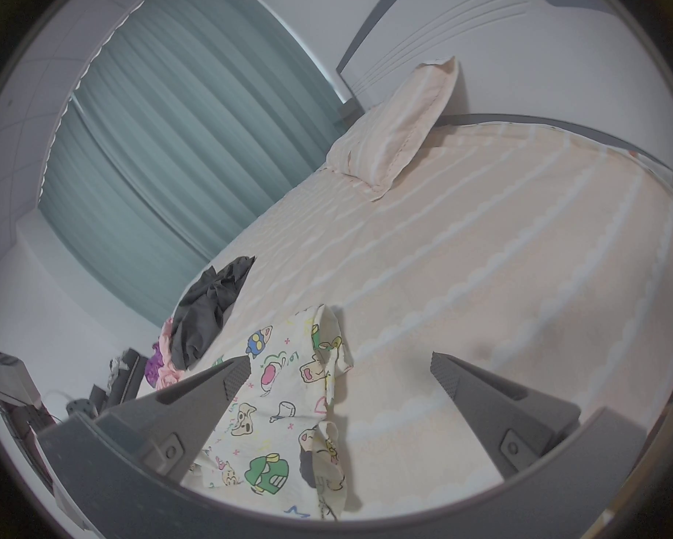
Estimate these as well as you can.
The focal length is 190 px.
[request] What distance separates the surface at column 320, row 310 from the camera in centimetres?
[reply] 23.1
[request] what's the real distance the surface at column 282, row 127 to the surface at column 350, row 278
I need it in centimetres.
[reply] 147.5
[request] Could you estimate how far the surface at column 232, row 315 is from the camera in centimetres?
[reply] 45.1
[request] For the log: distance between the surface at column 320, row 310 and the surface at column 265, row 404 in centimetres?
[reply] 13.5
[request] camera to the surface at column 405, row 162 distance pls
I need it in centimetres.
[reply] 39.0
[request] Farther one, the surface at column 282, row 127 or the surface at column 350, row 278?
[reply] surface at column 282, row 127
[request] Given the surface at column 265, row 404 and the surface at column 341, row 142, return the one closer to the camera.
[reply] surface at column 265, row 404
